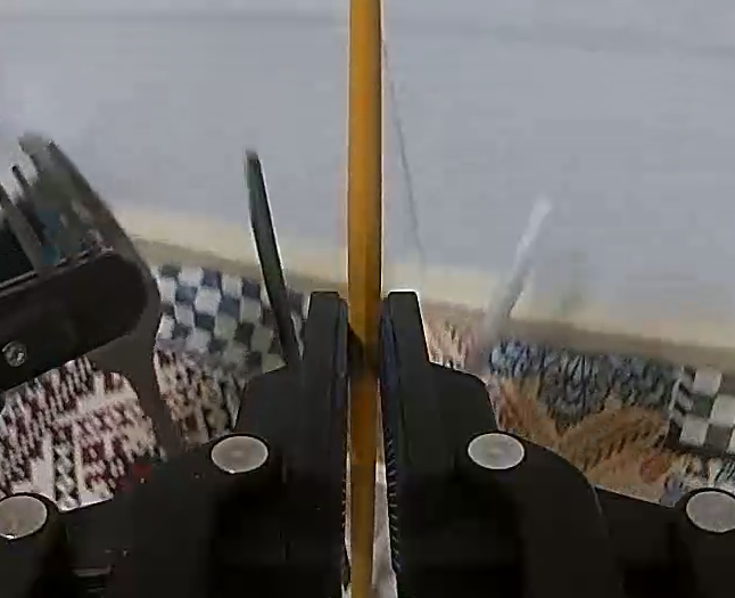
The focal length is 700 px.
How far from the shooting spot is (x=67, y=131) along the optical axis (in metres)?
0.41

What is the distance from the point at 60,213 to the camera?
0.47 m

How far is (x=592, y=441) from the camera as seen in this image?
13.47 inches

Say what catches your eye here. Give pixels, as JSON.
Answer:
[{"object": "yellow chopstick", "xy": [365, 74]}]

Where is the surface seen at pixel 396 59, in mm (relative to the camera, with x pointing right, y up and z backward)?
(12, 98, -277)

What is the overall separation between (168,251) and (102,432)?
12.5 centimetres

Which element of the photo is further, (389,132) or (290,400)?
(389,132)

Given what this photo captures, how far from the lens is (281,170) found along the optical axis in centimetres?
36.2

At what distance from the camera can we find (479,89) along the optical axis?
274 mm

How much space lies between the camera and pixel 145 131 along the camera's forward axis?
38.2 cm

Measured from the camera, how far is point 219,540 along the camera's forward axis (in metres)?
0.07

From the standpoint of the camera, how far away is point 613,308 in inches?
13.64

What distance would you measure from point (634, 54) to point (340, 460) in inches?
8.28

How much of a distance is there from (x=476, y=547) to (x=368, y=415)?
1.75 inches

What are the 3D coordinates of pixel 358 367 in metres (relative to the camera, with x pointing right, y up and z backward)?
(-0.001, -0.011, -0.113)

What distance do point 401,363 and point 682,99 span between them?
201mm

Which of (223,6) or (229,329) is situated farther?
(229,329)

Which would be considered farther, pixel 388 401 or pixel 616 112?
pixel 616 112
